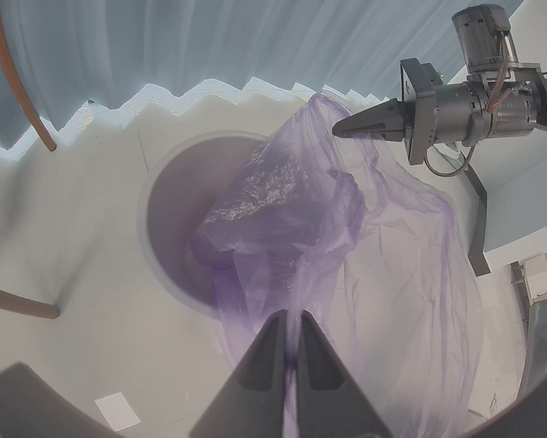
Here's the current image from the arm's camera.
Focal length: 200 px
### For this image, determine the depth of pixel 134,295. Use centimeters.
32.2

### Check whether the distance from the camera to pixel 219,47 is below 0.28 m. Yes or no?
No.

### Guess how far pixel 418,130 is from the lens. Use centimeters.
15.8

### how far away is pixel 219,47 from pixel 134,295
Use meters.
0.708

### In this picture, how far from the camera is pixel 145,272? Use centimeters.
34.5

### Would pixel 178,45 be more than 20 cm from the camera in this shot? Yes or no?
Yes.

